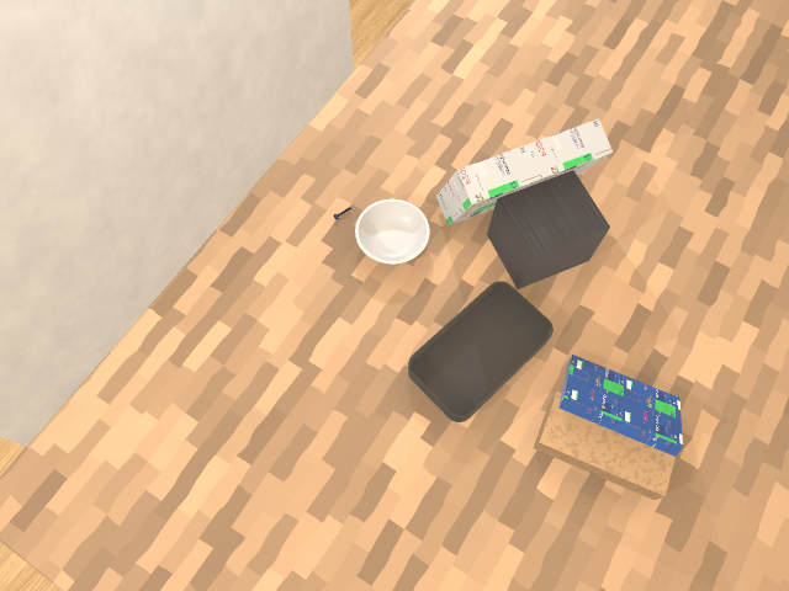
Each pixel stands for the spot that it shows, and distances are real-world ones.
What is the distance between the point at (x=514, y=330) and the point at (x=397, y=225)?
~7in.

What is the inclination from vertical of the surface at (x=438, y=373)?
~90°.

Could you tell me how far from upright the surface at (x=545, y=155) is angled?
~71°.

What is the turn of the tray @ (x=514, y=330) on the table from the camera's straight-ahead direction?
~45°.

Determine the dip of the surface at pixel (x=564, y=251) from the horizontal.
~89°.

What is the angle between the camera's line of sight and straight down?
~24°.

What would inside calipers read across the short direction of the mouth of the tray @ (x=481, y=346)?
~3in.

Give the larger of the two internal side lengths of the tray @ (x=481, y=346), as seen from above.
~5in.

